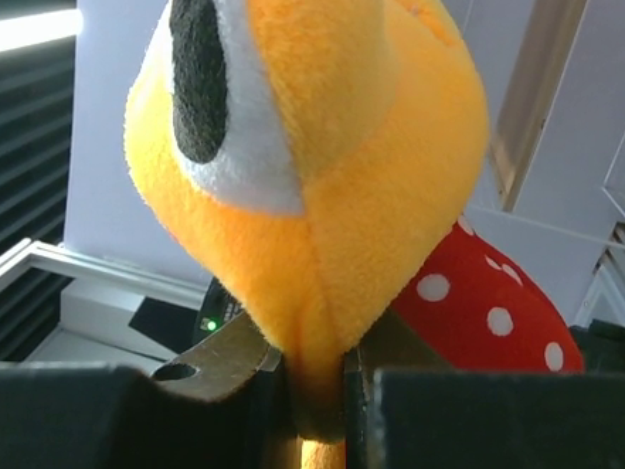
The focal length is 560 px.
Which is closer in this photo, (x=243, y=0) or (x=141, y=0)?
(x=243, y=0)

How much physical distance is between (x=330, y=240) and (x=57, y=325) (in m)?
4.078

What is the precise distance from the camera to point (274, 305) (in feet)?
0.292

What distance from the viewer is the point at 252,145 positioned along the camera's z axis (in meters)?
0.079

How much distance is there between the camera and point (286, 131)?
0.251 ft

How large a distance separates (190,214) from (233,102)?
2.3cm

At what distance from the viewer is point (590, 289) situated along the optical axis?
859 mm

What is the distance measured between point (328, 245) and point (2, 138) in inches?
124.88

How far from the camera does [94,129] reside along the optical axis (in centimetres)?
87.2

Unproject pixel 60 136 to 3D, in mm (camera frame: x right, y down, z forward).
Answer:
(-1436, -561, 3226)

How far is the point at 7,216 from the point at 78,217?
2.445 metres

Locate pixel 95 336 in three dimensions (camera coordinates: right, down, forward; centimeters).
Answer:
(-136.7, 64.0, 365.8)

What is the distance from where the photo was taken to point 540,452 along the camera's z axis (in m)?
0.031

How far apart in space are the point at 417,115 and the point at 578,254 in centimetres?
85.4

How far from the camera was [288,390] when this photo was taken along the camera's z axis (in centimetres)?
6.8

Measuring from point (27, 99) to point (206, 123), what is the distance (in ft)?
10.553

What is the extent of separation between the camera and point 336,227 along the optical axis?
0.280 feet

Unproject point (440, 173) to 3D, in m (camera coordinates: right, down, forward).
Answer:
(0.022, -0.011, 0.094)

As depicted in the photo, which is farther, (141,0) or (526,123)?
(141,0)

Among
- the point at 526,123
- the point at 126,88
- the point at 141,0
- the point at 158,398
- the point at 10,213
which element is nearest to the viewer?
the point at 158,398

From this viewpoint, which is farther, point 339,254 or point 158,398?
point 339,254

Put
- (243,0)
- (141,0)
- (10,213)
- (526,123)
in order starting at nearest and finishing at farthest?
(243,0) → (526,123) → (141,0) → (10,213)

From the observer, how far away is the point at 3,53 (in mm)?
2617
